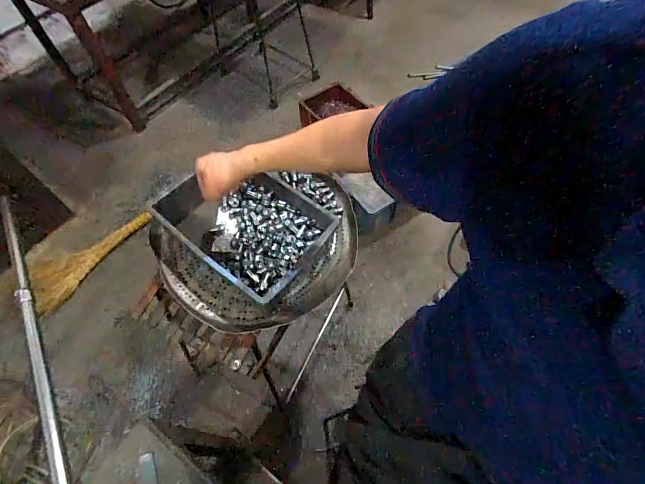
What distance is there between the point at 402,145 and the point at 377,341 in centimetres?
105.4

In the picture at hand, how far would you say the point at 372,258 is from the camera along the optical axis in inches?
55.82

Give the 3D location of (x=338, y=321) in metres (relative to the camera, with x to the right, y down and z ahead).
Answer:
(0.060, 0.297, 1.323)

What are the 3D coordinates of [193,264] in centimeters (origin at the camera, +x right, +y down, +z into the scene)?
(-24.2, 4.3, 67.6)

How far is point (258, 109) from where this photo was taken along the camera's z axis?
7.385 feet

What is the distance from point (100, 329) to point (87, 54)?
1473 mm

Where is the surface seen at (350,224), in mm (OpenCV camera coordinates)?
(56, -35, 716)

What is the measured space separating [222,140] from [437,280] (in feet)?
5.225

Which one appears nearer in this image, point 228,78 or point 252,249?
point 252,249

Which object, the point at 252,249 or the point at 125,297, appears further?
the point at 125,297

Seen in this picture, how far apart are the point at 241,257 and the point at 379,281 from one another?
846 millimetres

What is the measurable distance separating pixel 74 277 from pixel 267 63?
168.0 centimetres

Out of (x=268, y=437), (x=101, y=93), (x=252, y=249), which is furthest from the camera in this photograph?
(x=101, y=93)

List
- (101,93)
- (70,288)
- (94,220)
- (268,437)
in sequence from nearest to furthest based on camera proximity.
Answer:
1. (268,437)
2. (70,288)
3. (94,220)
4. (101,93)

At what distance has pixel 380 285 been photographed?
4.565 feet

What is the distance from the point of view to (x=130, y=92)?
1.853m

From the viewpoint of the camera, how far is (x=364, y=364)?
1.241 meters

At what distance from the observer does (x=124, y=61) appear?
1986 millimetres

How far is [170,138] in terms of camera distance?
2.014 m

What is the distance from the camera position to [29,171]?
1567 millimetres

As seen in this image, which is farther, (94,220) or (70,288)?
(94,220)

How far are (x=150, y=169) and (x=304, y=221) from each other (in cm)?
156.4

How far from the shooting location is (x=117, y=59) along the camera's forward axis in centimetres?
196.8
